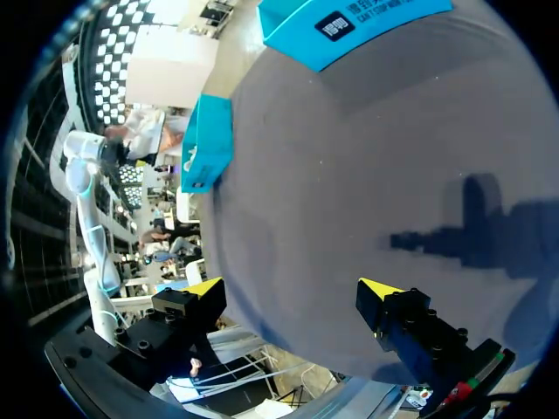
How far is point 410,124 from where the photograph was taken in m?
0.19

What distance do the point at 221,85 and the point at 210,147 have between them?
159.30 inches

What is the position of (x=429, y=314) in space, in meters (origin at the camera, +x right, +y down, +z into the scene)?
(0.060, 0.044, 0.055)

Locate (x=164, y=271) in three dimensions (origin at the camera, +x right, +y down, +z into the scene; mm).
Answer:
(-3480, 1547, 3984)

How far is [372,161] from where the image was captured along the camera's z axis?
0.25 m

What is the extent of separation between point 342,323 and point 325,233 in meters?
0.18

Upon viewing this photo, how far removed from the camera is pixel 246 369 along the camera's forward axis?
81.26 inches

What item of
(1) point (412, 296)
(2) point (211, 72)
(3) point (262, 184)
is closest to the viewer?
(1) point (412, 296)

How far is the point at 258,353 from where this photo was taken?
2.33 metres

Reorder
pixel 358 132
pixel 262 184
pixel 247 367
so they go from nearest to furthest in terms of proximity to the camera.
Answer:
pixel 358 132 → pixel 262 184 → pixel 247 367

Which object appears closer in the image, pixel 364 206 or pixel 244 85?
pixel 364 206

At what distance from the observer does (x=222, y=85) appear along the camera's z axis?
10.392 ft

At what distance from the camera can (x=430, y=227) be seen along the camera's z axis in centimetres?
18.9

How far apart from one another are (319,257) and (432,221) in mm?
211

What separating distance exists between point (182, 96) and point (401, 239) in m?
7.03

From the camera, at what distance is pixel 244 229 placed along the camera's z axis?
1.817ft

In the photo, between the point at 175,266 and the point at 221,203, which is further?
the point at 175,266

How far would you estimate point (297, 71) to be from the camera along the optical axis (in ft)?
1.14

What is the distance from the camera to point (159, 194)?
643.9 cm

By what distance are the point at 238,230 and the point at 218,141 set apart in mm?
314

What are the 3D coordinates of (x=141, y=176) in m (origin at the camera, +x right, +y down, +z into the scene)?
(-6.575, -1.653, 5.898)

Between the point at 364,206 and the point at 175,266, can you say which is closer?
the point at 364,206

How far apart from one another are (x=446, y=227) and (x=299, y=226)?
10.68 inches
